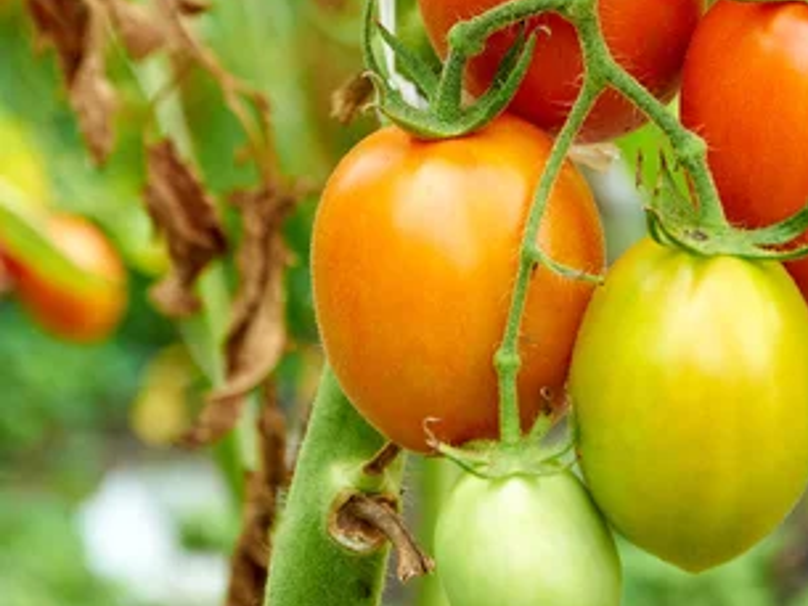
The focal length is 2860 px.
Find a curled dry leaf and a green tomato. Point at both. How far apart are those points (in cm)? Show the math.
Curled dry leaf: at (255, 546), depth ≈ 73.0 cm
Green tomato: at (698, 400), depth ≈ 51.0 cm
Difference across the image ≈ 12.2 cm
Depth difference = 73.0 - 51.0 = 22.0 cm
Distance = √(difference across the image² + depth difference²) = √(12.2² + 22.0²) = 25.2 cm
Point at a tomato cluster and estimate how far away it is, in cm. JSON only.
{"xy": [743, 78], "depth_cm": 54.0}
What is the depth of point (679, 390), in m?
0.51
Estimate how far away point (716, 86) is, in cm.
54.6
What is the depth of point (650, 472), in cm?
51.1
